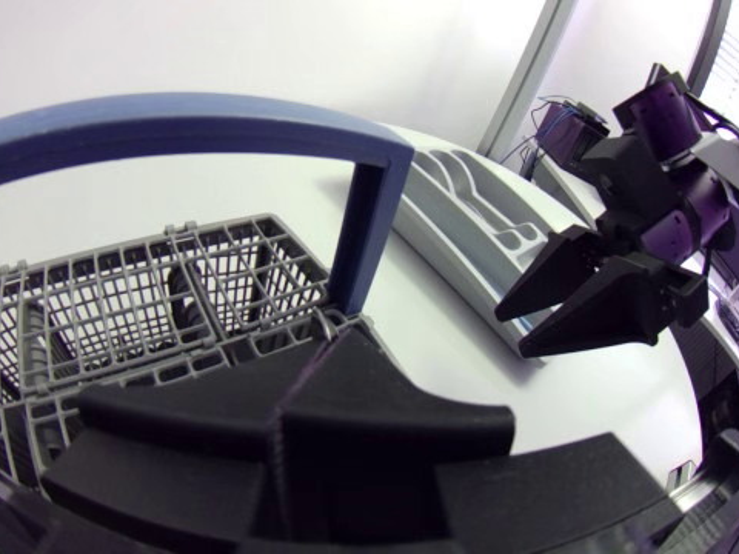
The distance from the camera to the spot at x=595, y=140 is 1.009 meters.
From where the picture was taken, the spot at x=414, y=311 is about 0.355 meters away.
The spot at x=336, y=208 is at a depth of 0.439 meters.
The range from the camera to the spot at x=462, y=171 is 0.561 meters.
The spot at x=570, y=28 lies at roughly 1.177 meters from the camera.
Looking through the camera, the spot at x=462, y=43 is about 0.792 meters away.
